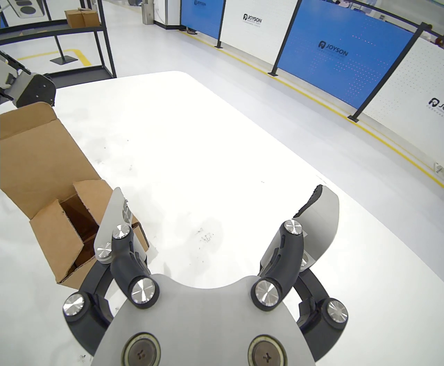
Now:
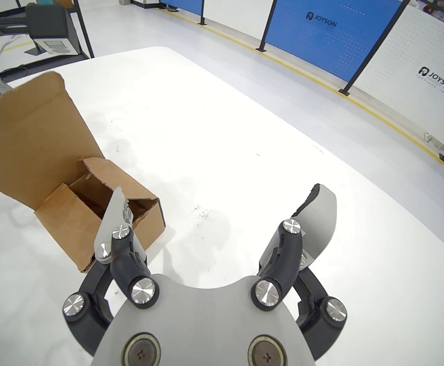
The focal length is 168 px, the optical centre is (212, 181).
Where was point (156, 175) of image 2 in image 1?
[160, 198]
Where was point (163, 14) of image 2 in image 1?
[182, 36]
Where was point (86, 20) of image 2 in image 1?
[111, 37]
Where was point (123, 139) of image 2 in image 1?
[134, 159]
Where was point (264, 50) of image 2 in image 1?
[276, 74]
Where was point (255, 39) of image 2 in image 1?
[267, 64]
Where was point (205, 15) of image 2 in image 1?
[221, 39]
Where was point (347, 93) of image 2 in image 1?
[356, 120]
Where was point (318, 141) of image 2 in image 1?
[325, 166]
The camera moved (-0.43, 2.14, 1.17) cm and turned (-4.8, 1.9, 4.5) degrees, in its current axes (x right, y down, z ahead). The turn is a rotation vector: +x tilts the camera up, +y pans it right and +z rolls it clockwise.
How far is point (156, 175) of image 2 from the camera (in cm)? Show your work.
Match in image 1: (160, 198)
Lens distortion: small
Corrected for the turn = (160, 198) rotated by (4.8, -1.9, -4.5) degrees = (155, 188)
Disparity in y = 188 - 175 = 13 px
Pixels from centre = 188 - 181 = 7 px
Depth = (focal length * move down - pixels from centre * move ahead) / disparity = (168 * 2.14 - 7 * 1.17) / 13 = (359.52 - 8.19) / 13 = 351.33 / 13 = 27.0 cm
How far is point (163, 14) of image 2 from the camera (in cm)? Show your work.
Match in image 1: (182, 36)
Lens distortion: too large to triangulate
Depth ~ 298.5 cm
